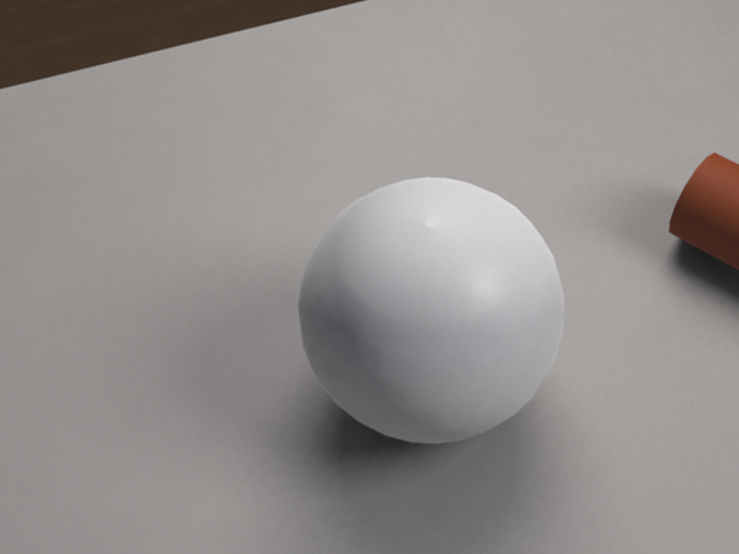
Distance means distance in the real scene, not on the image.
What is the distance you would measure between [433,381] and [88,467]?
94 millimetres

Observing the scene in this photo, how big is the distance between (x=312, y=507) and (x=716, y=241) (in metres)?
0.126

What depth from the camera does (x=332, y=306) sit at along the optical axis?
285 millimetres

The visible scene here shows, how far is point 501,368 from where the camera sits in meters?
0.282

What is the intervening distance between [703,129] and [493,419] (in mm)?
139

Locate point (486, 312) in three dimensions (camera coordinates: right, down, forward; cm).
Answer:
(2.5, 0.8, 27.7)

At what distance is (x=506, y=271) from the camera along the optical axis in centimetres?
28.1

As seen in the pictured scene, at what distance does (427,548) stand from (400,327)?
59 millimetres

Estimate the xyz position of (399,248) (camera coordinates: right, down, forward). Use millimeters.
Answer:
(7, -6, 280)

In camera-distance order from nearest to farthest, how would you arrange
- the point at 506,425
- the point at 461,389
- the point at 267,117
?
the point at 461,389
the point at 506,425
the point at 267,117

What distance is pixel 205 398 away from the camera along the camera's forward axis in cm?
33.0

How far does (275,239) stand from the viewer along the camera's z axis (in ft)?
1.190

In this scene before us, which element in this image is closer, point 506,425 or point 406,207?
point 406,207

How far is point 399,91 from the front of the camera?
39.9 centimetres

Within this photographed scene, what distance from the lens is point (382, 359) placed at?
0.917 feet

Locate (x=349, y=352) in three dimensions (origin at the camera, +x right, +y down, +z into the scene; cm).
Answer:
(-0.4, 1.7, 28.3)

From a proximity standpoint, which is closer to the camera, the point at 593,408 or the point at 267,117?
the point at 593,408

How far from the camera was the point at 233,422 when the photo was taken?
12.80 inches

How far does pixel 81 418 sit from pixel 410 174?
11.8 centimetres

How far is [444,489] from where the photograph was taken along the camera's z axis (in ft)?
1.022

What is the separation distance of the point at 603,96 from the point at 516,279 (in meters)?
0.133

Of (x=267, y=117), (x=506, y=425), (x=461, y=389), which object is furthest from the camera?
(x=267, y=117)
